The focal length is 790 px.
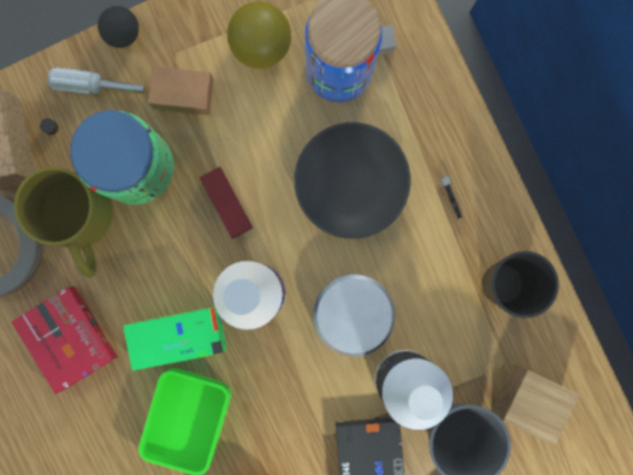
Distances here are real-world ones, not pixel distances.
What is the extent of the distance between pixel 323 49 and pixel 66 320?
1.258 ft

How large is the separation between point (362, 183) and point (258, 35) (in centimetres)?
18.7

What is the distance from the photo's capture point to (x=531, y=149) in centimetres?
166.2

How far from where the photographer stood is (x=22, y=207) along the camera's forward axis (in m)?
0.79

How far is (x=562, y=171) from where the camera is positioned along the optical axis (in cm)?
156.4

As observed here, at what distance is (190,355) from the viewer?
0.80 m

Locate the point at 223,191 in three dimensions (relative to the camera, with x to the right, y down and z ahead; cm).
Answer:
(-9.8, -4.8, 83.7)

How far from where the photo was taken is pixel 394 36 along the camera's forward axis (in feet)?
2.75

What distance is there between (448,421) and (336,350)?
0.15 m

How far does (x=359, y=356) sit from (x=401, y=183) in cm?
18.7

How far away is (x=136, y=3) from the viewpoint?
1672mm

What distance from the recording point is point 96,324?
2.763ft

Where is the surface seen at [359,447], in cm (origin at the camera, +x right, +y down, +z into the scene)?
(4.4, 21.8, 81.3)

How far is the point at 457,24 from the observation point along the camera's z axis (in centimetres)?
167.4

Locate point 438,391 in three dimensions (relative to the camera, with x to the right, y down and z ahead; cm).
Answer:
(11.0, 13.9, 71.0)

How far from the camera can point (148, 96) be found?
82.8 centimetres
